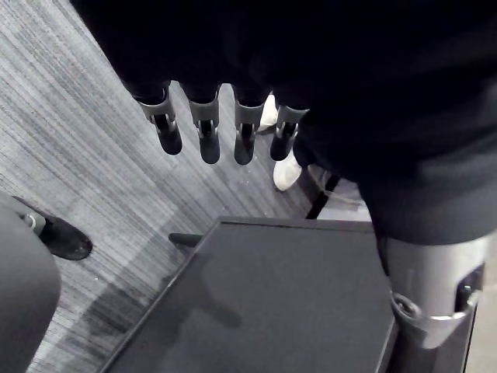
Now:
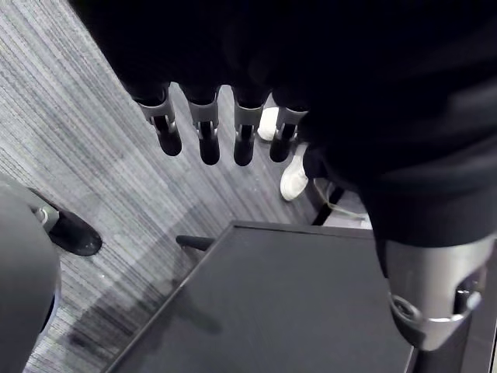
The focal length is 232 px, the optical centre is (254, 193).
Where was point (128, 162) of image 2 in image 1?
[112, 162]
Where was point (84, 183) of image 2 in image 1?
[68, 188]
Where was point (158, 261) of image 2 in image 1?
[151, 260]
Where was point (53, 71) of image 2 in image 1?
[26, 76]
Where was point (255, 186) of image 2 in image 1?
[248, 179]
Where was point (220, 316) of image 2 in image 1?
[204, 315]
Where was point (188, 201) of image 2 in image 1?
[178, 198]
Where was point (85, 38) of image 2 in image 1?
[56, 38]
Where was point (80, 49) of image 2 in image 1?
[52, 50]
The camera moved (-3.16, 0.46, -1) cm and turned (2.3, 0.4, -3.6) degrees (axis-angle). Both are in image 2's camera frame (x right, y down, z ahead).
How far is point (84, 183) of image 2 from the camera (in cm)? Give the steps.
Match in image 1: (68, 188)
Lens distortion: small
With the camera's turn undone = (68, 188) rotated by (-2.3, -0.4, 3.6) degrees = (66, 186)
Disparity in x = 66 - 84 = -18 px
Pixels from centre = 66 - 254 = -188 px
Depth = (focal length · move right - pixels from centre · move ahead) / disparity = (232 · (-3.16) - (-188) · (-1)) / (-18) = (-733.12 - 188) / (-18) = -921.12 / (-18) = 51.2 cm
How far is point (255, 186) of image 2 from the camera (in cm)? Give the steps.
Match in image 1: (248, 179)
Lens distortion: small
With the camera's turn undone = (248, 179) rotated by (-2.3, -0.4, 3.6) degrees = (247, 188)
Disparity in x = 247 - 255 = -8 px, too small to triangulate
Depth ≈ 80.1 cm
